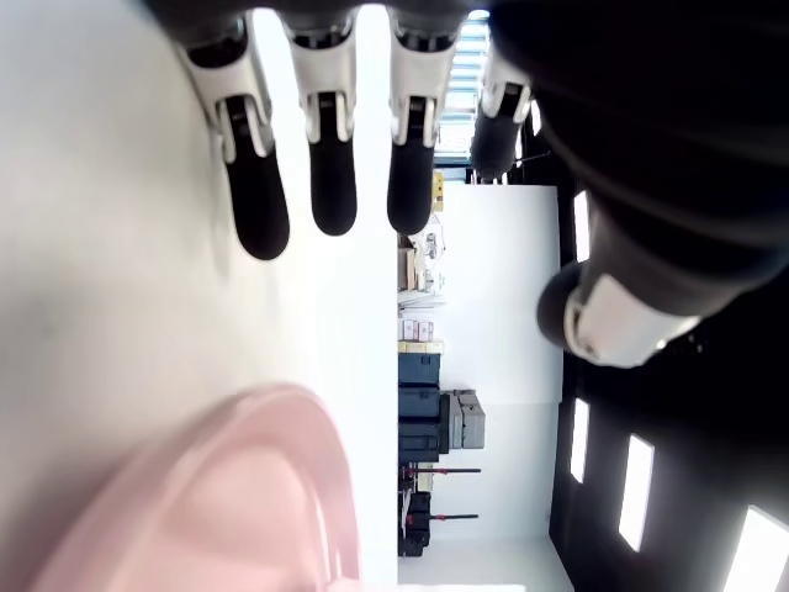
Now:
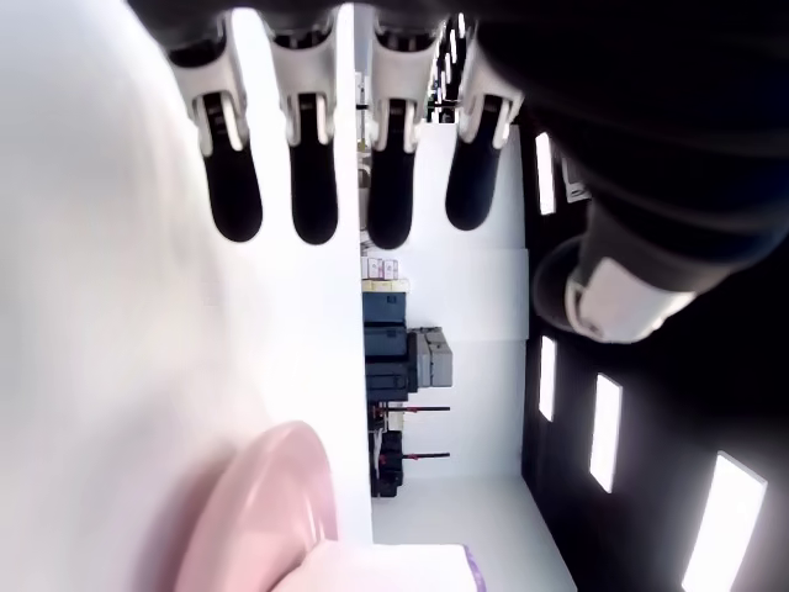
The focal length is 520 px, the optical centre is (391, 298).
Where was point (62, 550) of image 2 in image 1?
out of view
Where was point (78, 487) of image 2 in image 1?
out of view
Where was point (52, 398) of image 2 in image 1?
out of view
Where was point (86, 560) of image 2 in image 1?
out of view
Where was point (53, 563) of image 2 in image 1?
out of view
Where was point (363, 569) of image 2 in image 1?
out of view
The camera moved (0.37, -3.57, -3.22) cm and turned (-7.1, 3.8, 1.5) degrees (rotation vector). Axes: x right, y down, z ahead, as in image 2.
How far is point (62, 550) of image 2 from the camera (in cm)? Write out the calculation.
In image 1: out of view, so can't triangulate
Depth by eye ≈ 6.2 cm
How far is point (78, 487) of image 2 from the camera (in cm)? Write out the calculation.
In image 1: out of view, so can't triangulate
Depth by eye ≈ 7.1 cm
